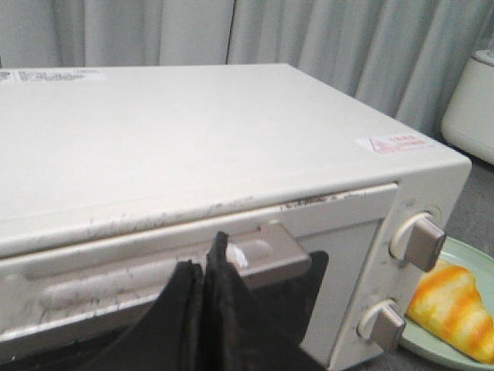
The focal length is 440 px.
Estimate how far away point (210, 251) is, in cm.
13.5
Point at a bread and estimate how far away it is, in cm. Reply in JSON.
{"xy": [447, 307], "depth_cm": 40.5}
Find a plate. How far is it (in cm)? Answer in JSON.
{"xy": [417, 339], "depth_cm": 41.0}
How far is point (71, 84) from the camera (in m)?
0.317
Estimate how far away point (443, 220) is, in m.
0.296
